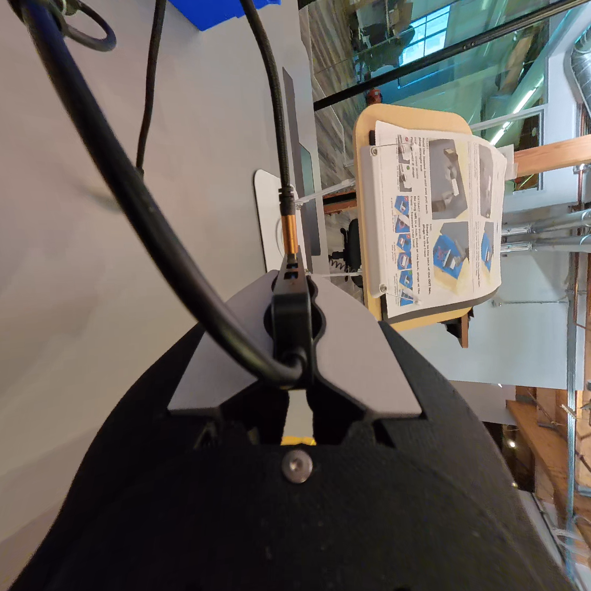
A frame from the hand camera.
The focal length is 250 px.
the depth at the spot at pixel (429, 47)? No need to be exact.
The spot at pixel (429, 47) sits about 170 in away.

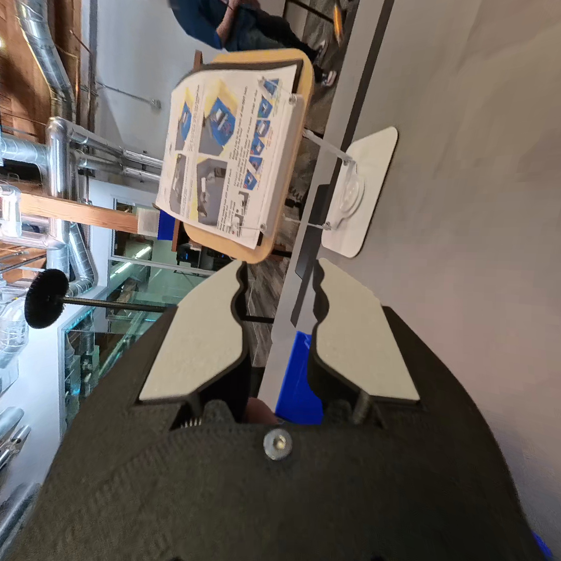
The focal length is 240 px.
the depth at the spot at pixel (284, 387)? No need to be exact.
The spot at pixel (284, 387) sits about 16 in away.

